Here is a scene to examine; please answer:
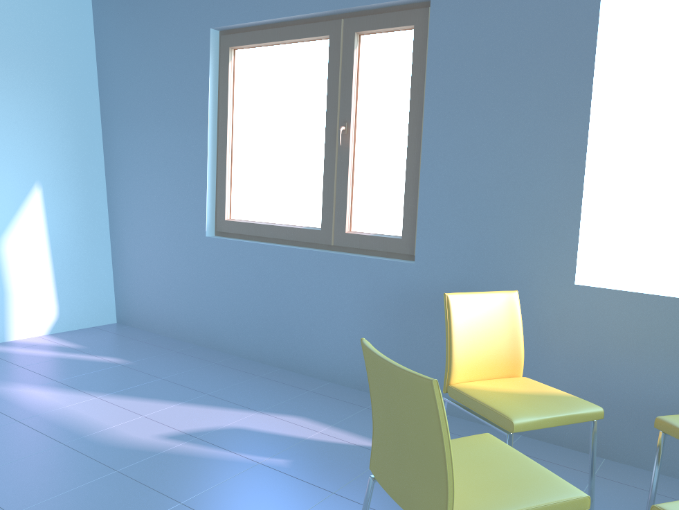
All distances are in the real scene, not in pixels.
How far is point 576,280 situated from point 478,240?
457 millimetres

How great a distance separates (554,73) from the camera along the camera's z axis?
2577mm

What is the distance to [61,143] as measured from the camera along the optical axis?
414 centimetres

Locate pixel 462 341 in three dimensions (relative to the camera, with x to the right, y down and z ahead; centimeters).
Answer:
(46, 32, 230)

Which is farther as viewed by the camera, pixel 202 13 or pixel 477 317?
pixel 202 13

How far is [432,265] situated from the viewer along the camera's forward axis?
117 inches

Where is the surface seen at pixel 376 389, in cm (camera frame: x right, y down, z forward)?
(9, 33, 153)

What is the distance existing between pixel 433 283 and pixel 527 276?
0.46m

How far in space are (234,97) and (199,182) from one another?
57 cm

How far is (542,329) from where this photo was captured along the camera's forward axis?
8.81 ft

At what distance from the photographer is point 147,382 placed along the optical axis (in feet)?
10.6

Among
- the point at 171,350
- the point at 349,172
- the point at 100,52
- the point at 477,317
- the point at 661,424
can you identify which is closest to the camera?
the point at 661,424

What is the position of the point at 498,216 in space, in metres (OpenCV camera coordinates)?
(0.71, -0.17, 2.76)

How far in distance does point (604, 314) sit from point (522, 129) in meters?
0.85

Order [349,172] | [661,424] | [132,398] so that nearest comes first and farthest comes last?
[661,424]
[132,398]
[349,172]

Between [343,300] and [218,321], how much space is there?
0.98 meters

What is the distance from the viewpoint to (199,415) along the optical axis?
2.83 m

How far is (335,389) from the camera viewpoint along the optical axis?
3.26m

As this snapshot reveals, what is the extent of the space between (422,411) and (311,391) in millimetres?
1936

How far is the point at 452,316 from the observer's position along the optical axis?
2289 millimetres

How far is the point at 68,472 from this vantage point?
7.35 feet

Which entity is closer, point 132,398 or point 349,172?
point 132,398

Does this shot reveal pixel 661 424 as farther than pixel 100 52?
No
